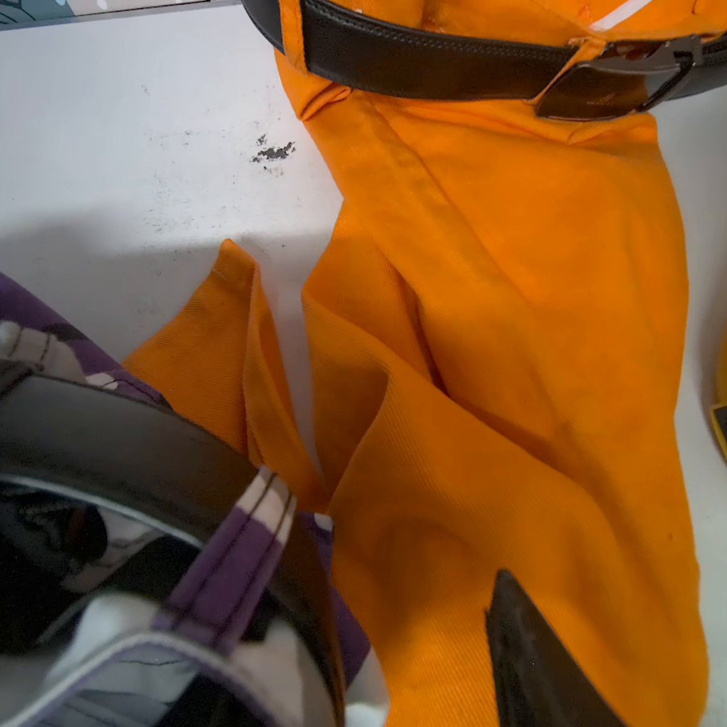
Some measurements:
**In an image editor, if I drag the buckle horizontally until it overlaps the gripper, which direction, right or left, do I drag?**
Left

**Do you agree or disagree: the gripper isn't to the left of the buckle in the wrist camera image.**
Disagree

